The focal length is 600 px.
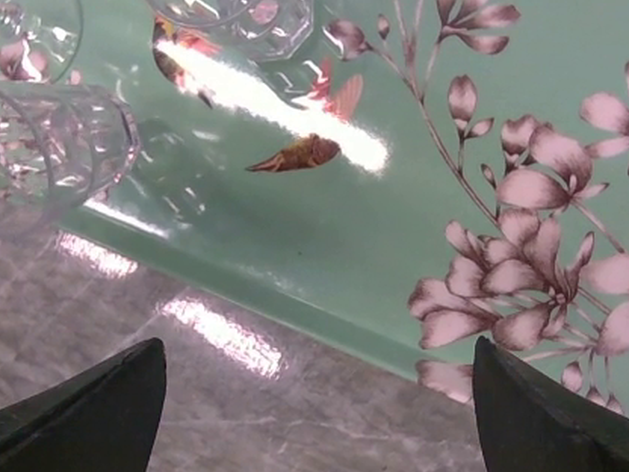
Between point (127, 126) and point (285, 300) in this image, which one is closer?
point (285, 300)

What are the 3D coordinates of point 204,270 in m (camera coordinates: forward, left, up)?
(0.314, 0.057, -0.018)

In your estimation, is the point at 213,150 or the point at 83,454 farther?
the point at 213,150

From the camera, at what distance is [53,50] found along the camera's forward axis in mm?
347

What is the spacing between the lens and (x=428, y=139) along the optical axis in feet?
0.931

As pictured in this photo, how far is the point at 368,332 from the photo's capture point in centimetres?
28.8

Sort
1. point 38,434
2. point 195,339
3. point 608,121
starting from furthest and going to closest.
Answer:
point 195,339 → point 608,121 → point 38,434

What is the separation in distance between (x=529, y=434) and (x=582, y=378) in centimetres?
18.5

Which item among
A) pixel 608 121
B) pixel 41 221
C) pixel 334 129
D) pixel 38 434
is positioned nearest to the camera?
pixel 38 434

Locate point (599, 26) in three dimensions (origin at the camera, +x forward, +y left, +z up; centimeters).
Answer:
(26.4, -12.6, 9.2)

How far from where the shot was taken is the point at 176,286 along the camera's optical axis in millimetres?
325

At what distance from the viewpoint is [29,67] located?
0.351m

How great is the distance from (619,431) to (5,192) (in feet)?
1.162

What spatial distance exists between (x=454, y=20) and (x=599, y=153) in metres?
0.091

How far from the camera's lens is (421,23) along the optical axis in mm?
287

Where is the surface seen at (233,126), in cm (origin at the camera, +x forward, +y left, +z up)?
(31.3, 4.1, 5.6)

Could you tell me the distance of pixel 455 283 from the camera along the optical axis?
0.912 ft

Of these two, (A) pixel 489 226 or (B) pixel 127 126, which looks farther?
(B) pixel 127 126

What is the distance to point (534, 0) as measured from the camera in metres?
0.273

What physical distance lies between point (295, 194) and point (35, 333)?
179 mm

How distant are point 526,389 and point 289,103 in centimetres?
22.7

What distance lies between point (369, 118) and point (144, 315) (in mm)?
161

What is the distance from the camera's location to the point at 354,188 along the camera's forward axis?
0.293 m
